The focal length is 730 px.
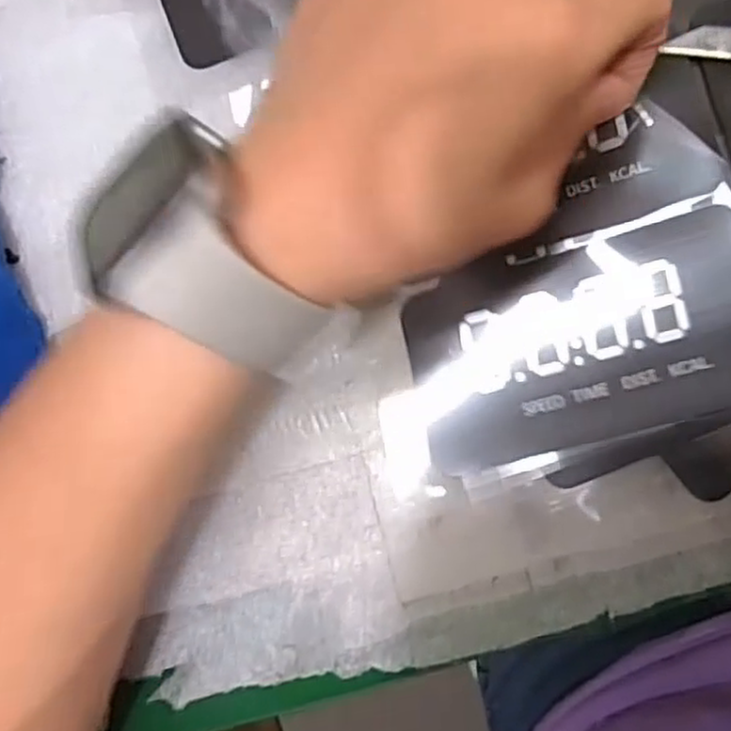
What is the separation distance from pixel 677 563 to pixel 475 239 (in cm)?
12.6

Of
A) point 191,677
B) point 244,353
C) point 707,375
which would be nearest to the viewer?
point 244,353

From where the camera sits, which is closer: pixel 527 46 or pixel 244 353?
pixel 527 46

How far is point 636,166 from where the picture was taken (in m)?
0.212

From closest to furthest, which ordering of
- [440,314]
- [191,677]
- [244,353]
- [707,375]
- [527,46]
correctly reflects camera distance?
[527,46] < [244,353] < [707,375] < [440,314] < [191,677]

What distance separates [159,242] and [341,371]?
0.324 ft

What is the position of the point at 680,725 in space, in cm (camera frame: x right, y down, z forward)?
(15.0, 16.6, 34.7)

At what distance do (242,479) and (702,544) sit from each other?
14.7 centimetres

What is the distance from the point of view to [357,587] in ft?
0.813

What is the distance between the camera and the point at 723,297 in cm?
20.4

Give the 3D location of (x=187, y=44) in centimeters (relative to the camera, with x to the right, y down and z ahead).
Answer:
(-6.0, -11.3, 25.6)

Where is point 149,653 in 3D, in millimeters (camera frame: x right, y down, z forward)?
(-67, 92, 274)

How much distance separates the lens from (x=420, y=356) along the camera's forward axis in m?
0.239

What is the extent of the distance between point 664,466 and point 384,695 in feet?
3.184

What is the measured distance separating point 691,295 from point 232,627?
0.182 meters

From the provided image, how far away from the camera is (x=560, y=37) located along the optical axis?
146mm

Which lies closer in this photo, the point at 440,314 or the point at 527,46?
the point at 527,46

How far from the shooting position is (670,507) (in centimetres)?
21.8

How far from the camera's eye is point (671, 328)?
0.688ft

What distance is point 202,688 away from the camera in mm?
270

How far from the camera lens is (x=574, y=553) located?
9.11 inches

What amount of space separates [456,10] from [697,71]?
3.98 inches

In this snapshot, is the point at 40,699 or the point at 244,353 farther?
the point at 40,699
